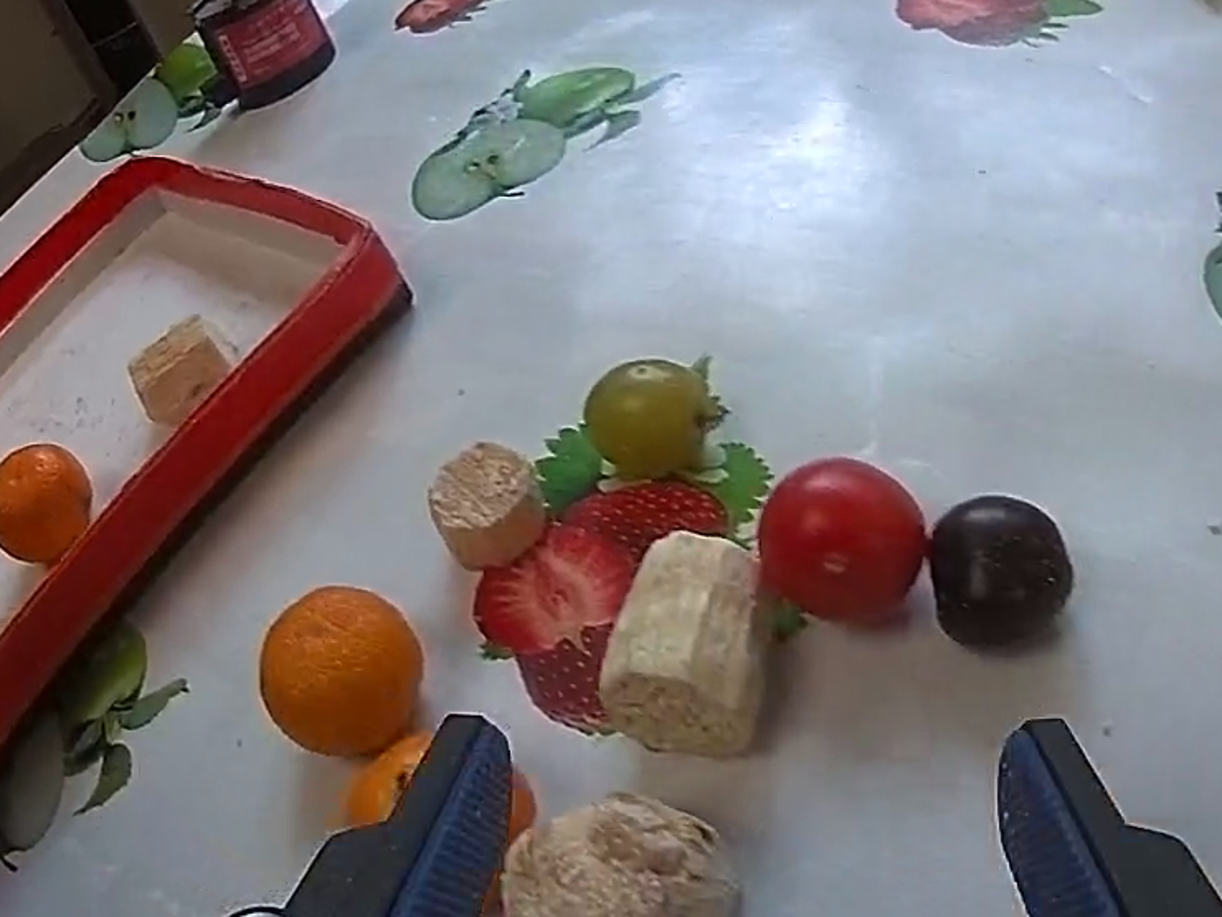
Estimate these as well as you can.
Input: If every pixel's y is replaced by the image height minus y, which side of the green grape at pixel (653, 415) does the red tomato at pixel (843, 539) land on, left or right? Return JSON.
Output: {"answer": "right"}
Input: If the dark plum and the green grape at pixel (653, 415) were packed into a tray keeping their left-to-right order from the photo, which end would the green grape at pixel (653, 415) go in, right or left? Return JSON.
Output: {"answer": "left"}
